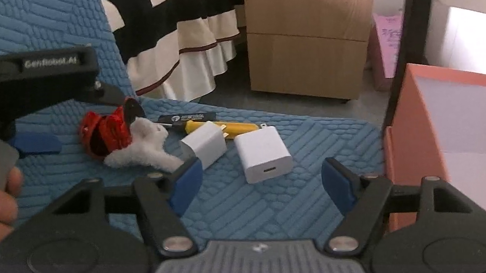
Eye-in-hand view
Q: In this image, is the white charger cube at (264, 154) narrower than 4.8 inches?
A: yep
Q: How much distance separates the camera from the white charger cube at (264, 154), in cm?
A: 30.2 centimetres
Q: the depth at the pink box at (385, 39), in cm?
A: 106.7 centimetres
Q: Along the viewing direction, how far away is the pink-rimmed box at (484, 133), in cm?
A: 28.0 centimetres
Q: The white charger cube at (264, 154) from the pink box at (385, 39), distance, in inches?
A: 37.9 inches
